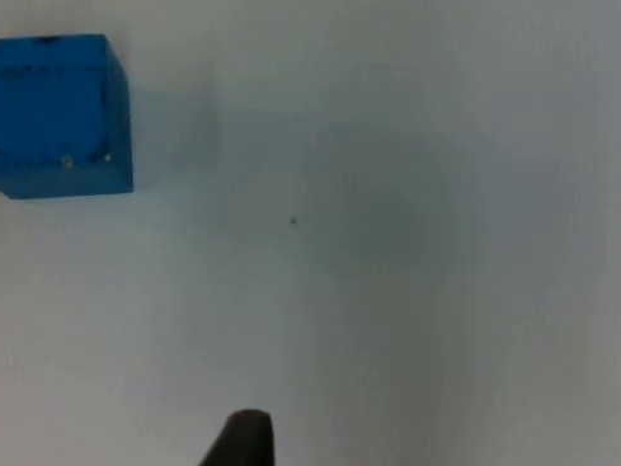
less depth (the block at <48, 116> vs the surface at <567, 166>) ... block at <48, 116>
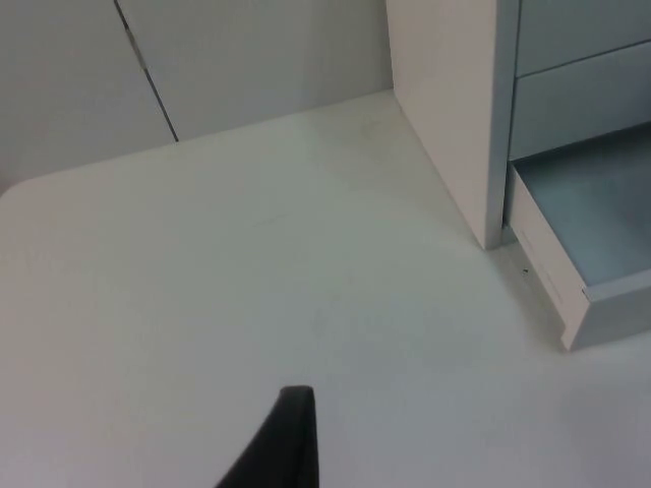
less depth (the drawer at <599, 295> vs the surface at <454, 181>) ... drawer at <599, 295>
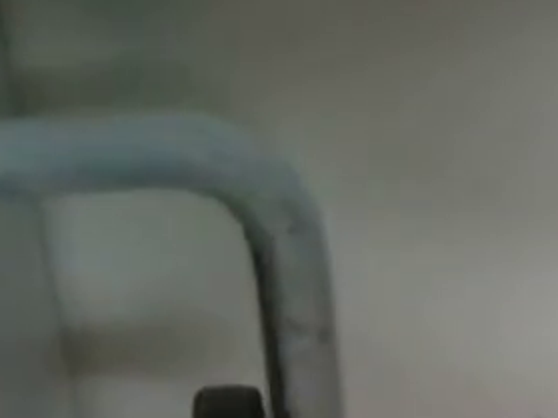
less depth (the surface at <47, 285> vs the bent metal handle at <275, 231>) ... bent metal handle at <275, 231>
